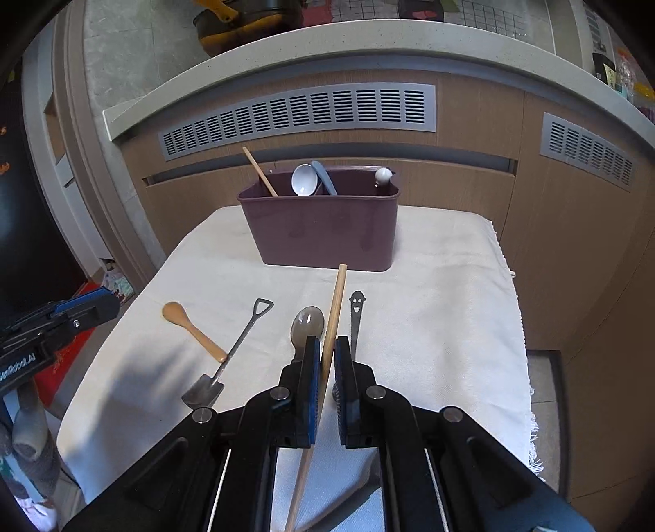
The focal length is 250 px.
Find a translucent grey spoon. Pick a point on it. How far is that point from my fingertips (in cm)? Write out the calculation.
Where the fingertips would meet: pixel (328, 347), depth ≈ 12.9 cm
Translucent grey spoon: pixel (307, 323), depth ≈ 25.4 cm
Ahead = object depth − fingertip depth = 25.4 − 12.9 = 12.5 cm
Right of the fingertips ≈ -2.0 cm
Down from the fingertips ≈ 0.9 cm
Total distance = √(ahead² + right² + down²) = √(12.5² + (-2.0)² + 0.9²) = 12.7 cm
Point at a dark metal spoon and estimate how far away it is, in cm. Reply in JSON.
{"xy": [355, 317], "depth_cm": 26.5}
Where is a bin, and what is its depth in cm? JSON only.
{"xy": [323, 228], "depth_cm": 28.3}
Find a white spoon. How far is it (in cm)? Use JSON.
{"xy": [304, 180], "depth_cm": 31.2}
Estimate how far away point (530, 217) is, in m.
0.349
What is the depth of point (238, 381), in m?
0.222
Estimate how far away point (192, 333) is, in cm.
27.2
